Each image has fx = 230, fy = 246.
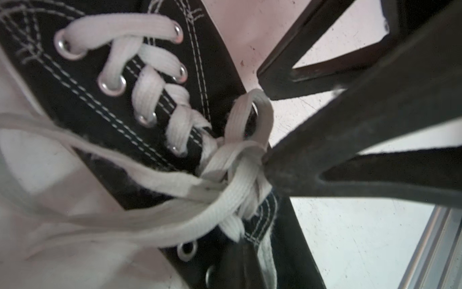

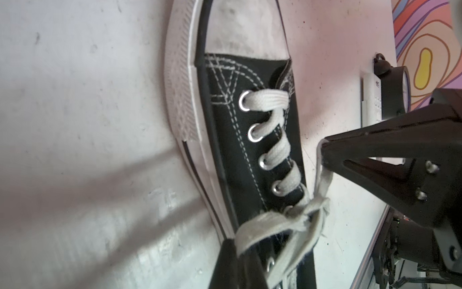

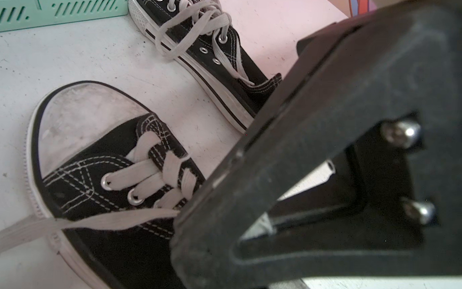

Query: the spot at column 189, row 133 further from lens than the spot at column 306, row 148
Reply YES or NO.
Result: YES
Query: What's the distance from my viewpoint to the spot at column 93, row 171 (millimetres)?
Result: 136 mm
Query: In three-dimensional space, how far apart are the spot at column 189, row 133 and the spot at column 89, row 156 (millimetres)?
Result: 87 mm
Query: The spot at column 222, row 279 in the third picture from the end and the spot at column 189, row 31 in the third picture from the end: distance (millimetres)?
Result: 97 mm
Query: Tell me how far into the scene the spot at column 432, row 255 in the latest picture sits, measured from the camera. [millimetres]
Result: 59 mm
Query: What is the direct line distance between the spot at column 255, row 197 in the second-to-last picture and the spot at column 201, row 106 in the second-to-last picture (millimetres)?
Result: 53 mm
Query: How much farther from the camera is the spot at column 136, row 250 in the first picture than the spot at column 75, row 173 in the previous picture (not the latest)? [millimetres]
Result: 28 mm
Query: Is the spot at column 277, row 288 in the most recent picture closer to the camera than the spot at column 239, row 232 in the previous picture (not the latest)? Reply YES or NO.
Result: NO
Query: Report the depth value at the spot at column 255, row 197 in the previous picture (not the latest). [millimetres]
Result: 120 mm
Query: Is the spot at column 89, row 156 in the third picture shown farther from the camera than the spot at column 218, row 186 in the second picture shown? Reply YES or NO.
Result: YES
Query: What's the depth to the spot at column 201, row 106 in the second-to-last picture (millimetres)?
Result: 99 mm
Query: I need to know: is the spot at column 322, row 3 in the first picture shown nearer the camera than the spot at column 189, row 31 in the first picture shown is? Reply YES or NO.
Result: YES
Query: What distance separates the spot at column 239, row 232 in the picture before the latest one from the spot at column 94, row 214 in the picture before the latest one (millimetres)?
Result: 59 mm
